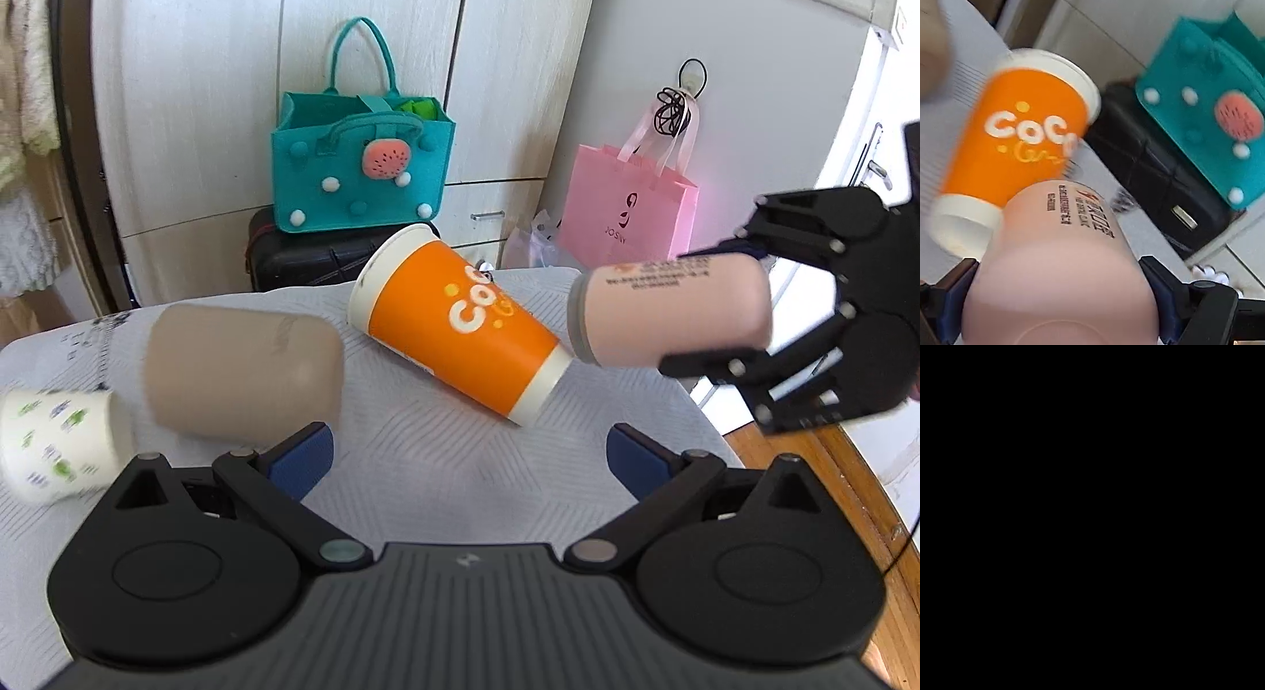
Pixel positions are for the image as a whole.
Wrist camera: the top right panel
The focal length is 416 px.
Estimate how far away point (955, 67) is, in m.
0.361
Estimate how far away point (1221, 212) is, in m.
0.693
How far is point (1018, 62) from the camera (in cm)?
28.4
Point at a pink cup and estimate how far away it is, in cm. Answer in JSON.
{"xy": [1060, 302], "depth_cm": 9.7}
